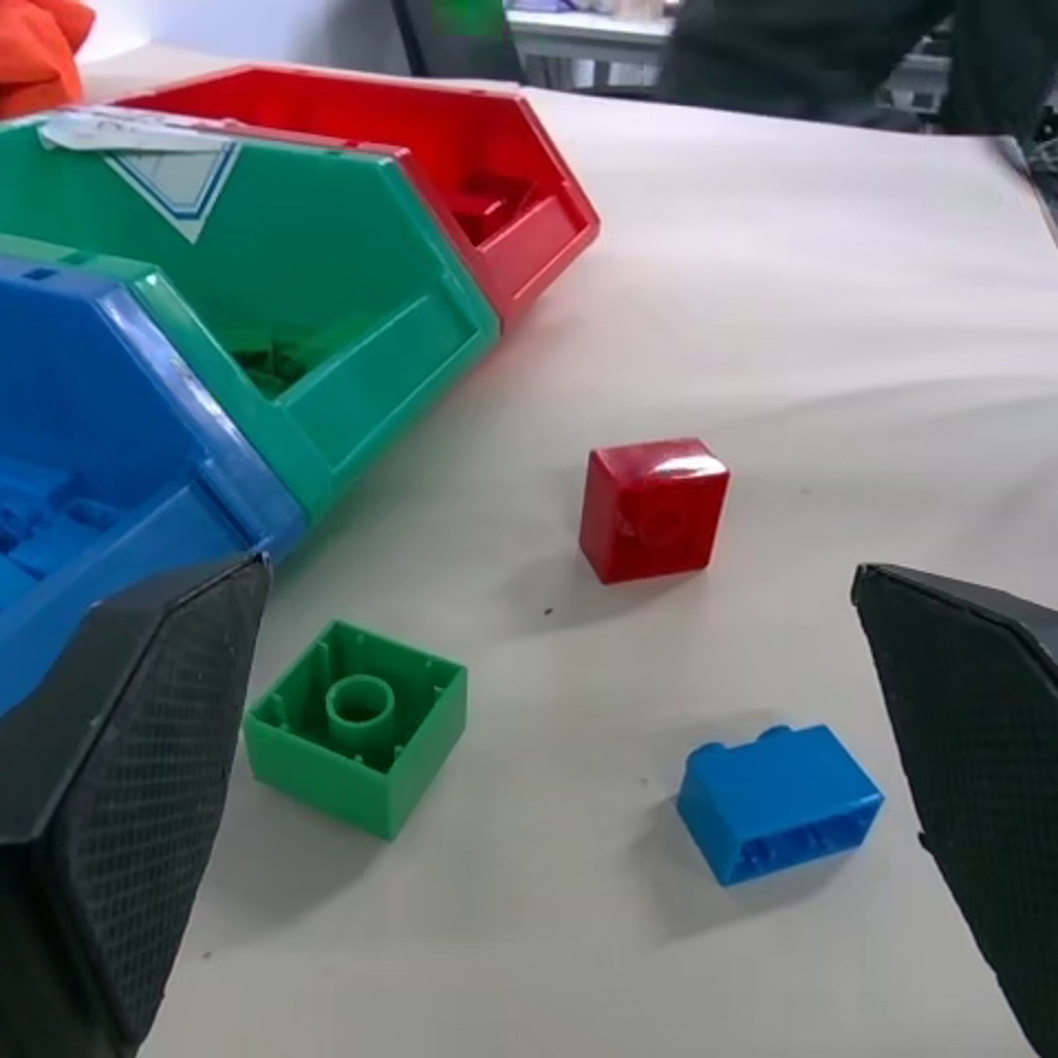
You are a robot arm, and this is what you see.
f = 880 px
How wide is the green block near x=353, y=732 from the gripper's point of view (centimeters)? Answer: 3.6 cm
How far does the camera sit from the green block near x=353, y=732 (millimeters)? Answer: 165 mm
